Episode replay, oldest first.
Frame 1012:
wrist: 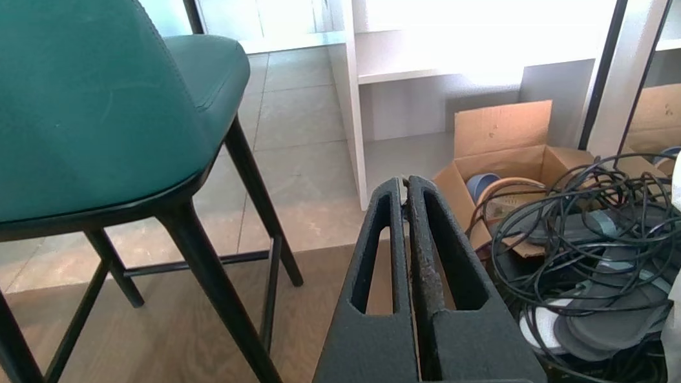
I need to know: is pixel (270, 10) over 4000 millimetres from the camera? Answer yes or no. no
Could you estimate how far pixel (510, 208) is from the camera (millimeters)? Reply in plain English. The depth is 920 millimetres.
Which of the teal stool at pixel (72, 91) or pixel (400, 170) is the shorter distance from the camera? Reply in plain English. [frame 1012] That's the teal stool at pixel (72, 91).
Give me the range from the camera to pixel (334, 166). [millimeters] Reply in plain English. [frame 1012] 1463 millimetres, roughly.
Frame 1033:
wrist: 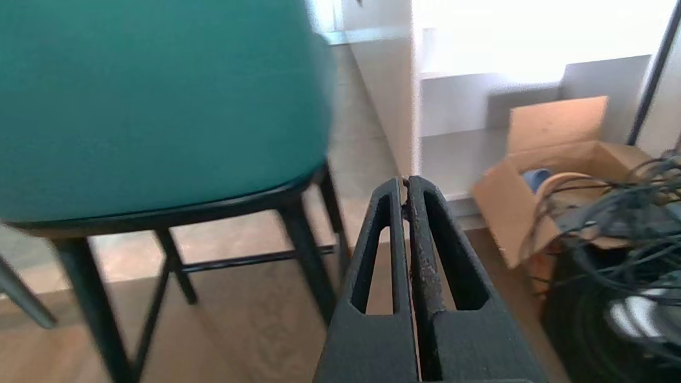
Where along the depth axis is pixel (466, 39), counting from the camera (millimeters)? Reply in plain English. 1022 millimetres.
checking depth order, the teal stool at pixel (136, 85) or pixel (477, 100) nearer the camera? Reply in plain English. That's the teal stool at pixel (136, 85).
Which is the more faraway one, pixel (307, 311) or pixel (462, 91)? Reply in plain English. Pixel (462, 91), I'd say.
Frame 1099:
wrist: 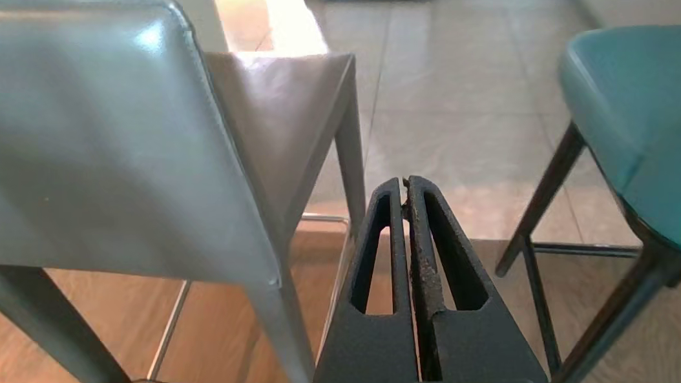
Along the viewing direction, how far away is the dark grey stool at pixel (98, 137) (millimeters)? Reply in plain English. About 291 millimetres.
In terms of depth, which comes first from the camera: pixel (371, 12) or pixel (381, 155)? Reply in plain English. Pixel (381, 155) is closest.
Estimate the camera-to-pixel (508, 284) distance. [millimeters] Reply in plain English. 971 millimetres, roughly.
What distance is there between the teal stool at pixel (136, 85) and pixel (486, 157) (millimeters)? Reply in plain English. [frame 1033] roughly 1049 millimetres
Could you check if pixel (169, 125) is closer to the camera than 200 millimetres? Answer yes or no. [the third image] no
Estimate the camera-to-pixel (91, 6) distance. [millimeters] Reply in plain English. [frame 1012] Roughly 324 millimetres.
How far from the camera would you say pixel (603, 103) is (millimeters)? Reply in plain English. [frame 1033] Maybe 942 millimetres.
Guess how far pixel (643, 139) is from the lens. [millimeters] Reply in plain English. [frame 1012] Somewhere near 1037 millimetres.
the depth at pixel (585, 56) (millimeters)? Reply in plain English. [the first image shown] Estimated at 896 millimetres.
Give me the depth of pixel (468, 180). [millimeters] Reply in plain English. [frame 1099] Roughly 1243 millimetres.
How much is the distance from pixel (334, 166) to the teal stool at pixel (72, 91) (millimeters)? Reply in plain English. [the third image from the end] roughly 1133 millimetres
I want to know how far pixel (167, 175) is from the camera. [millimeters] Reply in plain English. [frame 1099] Roughly 306 millimetres from the viewpoint.
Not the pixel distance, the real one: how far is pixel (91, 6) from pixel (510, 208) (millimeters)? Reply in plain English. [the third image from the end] Somewhere around 843 millimetres.
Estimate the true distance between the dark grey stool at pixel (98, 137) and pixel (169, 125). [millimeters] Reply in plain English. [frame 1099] Around 57 millimetres.
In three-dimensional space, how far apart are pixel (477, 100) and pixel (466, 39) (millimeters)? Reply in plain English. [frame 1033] Roughly 306 millimetres.
